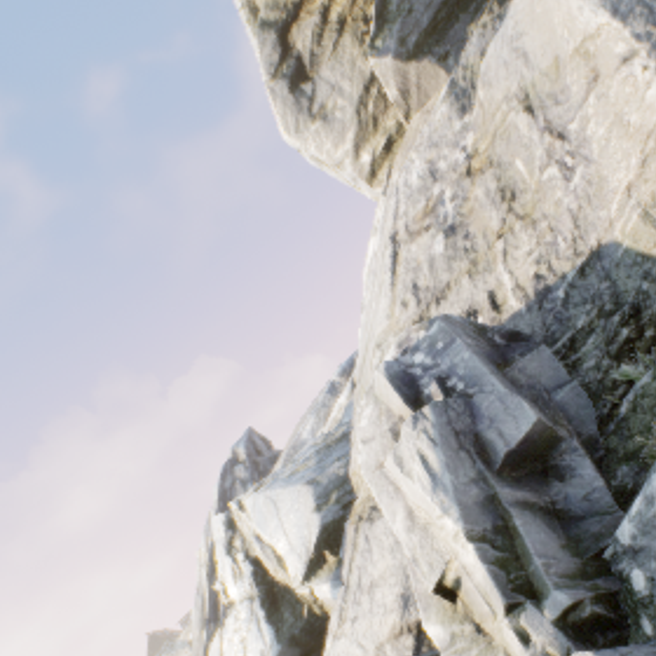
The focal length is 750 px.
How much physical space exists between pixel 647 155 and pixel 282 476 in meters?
9.28

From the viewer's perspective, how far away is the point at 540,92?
936cm

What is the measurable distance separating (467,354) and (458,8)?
881 cm

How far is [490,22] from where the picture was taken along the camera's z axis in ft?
40.1

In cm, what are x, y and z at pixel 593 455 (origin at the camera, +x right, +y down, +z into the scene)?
(257, 123, 682)

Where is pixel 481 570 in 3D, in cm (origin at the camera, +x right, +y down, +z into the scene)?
(134, 212, 620)

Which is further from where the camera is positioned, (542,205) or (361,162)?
(361,162)

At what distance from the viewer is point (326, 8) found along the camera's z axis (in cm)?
1659

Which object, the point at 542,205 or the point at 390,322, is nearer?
the point at 542,205

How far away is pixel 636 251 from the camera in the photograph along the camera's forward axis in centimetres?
718

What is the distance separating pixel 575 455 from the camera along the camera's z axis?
6.71 m

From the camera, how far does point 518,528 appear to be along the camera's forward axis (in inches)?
247

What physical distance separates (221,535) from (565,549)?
33.5ft

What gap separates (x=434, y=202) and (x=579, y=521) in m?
6.76

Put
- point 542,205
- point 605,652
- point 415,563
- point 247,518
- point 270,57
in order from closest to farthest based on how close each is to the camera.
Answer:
point 605,652, point 415,563, point 542,205, point 247,518, point 270,57

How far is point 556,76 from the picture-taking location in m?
9.00

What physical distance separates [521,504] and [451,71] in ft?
32.4

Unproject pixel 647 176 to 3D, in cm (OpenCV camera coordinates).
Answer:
(311, -145, 707)

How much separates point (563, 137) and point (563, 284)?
70.2 inches

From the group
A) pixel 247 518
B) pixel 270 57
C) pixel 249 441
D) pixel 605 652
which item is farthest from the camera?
pixel 249 441

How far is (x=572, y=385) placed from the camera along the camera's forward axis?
24.1 ft

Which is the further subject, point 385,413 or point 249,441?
point 249,441

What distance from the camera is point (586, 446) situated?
6.92 meters
